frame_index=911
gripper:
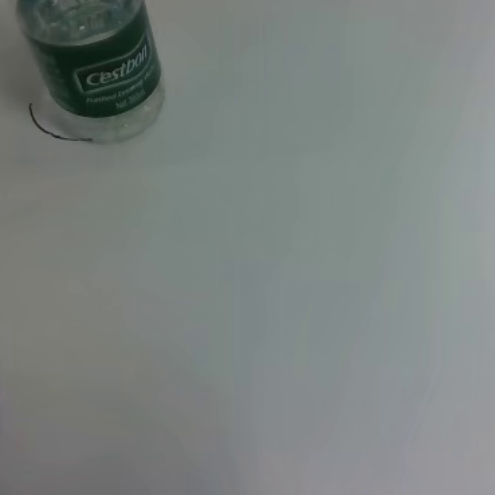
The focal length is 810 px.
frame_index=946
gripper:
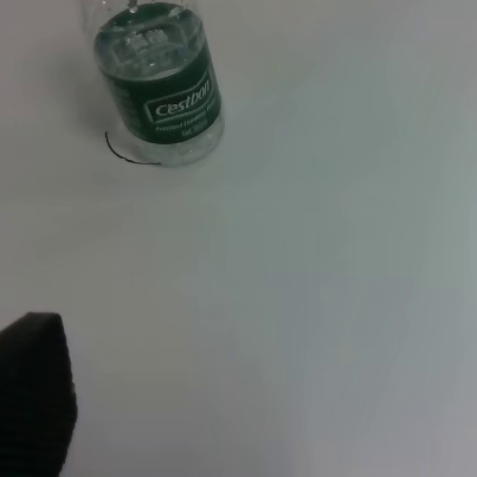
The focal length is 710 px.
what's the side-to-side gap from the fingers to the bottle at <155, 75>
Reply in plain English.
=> 9.8 centimeters to the left to line up with the bottle at <155, 75>.
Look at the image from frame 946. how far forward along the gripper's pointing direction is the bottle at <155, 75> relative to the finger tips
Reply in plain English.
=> Approx. 27.2 centimeters.
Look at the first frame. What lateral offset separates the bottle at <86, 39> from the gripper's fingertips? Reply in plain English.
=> Something like 9.8 centimeters to the left.
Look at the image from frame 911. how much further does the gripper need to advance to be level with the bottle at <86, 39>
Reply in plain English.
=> Estimated 27.2 centimeters.
